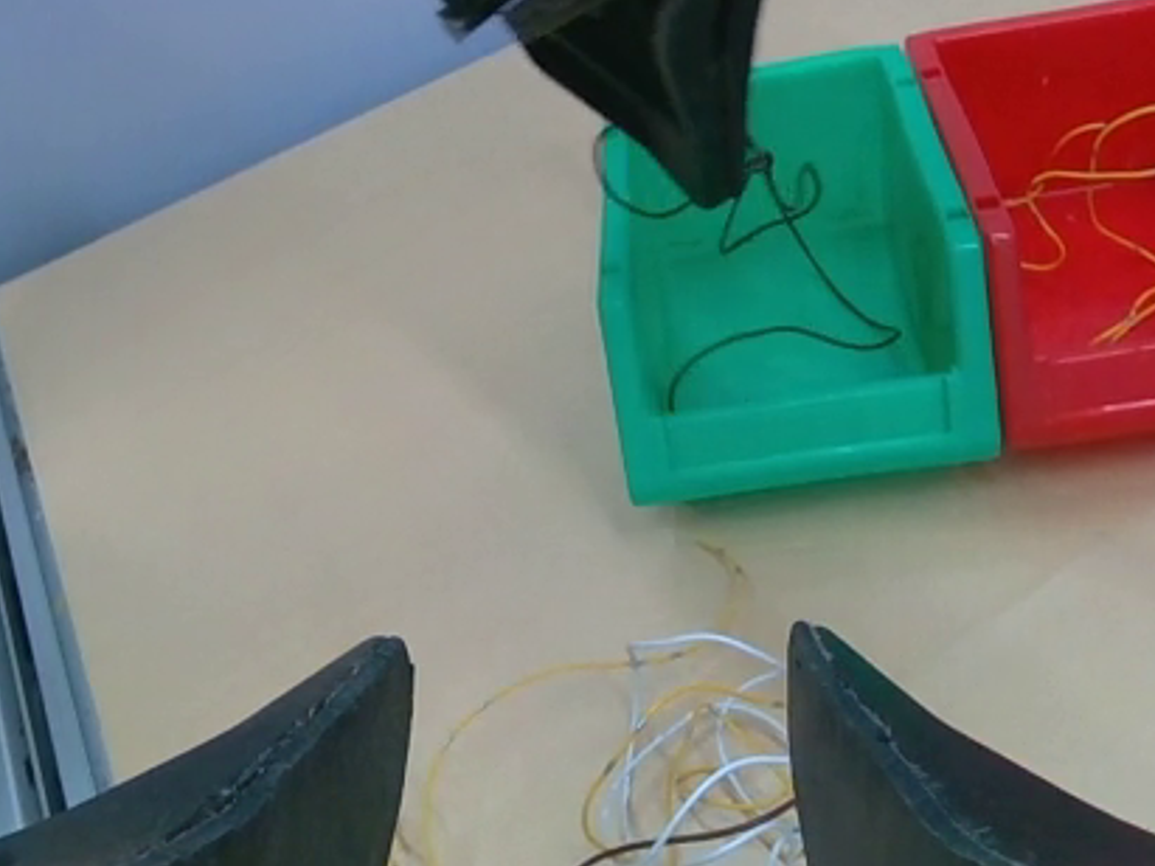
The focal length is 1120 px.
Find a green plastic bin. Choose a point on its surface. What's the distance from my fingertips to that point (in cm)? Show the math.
Where the fingertips would meet: pixel (596, 658), depth ≈ 14.9 cm
Green plastic bin: pixel (782, 409), depth ≈ 35.7 cm
Forward = object depth − fingertip depth = 35.7 − 14.9 = 20.8 cm
Right of the fingertips ≈ 5.2 cm
Down from the fingertips ≈ -5.3 cm
Straight-line distance = √(forward² + right² + down²) = √(20.8² + 5.2² + (-5.3)²) = 22.1 cm
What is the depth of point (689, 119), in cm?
31.4
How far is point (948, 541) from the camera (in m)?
0.364
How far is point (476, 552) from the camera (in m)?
0.405
